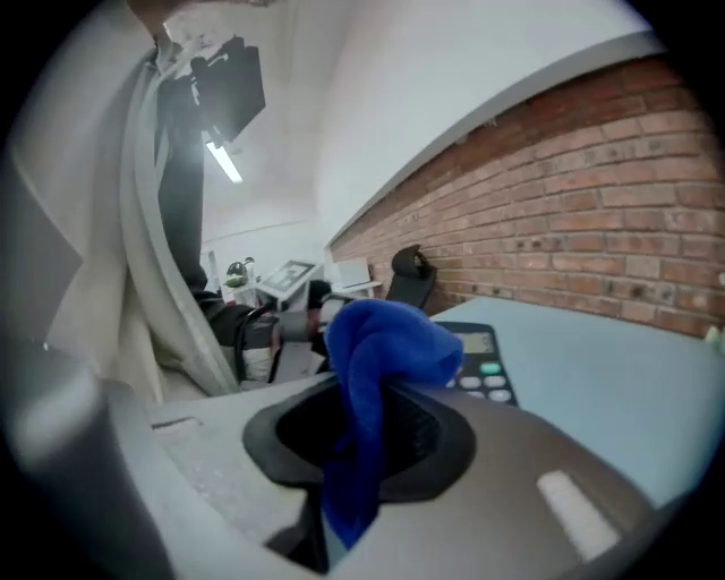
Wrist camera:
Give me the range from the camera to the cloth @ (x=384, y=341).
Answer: 0.091 meters
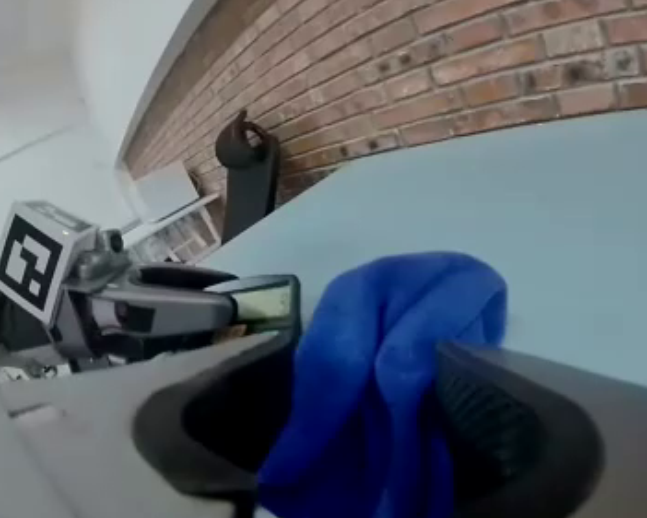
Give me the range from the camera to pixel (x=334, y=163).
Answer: 0.847 meters
